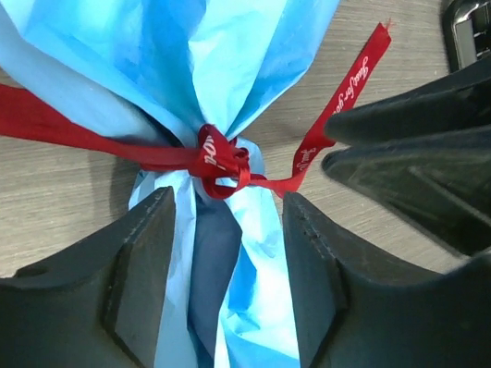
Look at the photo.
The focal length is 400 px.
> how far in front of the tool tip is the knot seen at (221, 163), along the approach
30 millimeters
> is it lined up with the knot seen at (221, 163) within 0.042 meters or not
Yes
